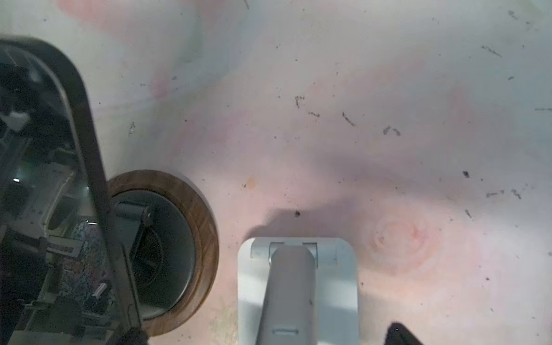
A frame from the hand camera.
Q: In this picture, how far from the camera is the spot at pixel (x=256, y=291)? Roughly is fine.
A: 181 mm
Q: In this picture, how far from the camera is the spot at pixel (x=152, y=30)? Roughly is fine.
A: 200 mm
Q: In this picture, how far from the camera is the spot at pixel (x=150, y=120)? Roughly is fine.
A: 198 mm
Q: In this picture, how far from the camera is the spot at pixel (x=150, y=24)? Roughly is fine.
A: 200 mm
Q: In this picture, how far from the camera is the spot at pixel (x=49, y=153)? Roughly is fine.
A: 78 mm
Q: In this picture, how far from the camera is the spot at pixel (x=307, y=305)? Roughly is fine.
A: 125 mm
